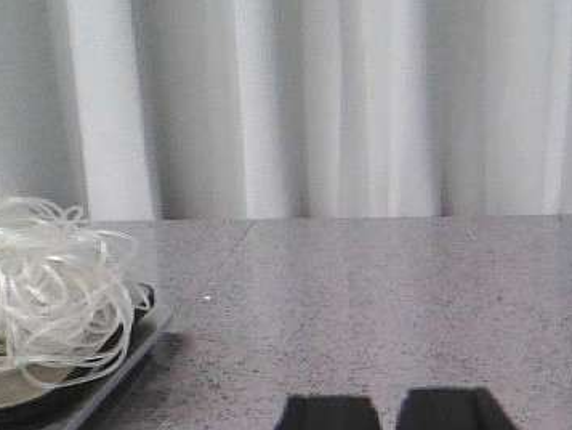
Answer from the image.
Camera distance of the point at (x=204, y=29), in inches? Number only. 30
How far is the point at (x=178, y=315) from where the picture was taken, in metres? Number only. 0.52
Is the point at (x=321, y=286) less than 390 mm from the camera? no
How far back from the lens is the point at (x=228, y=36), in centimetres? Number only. 74
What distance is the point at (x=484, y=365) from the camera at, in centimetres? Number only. 42
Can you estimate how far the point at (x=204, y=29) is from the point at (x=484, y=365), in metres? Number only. 0.45
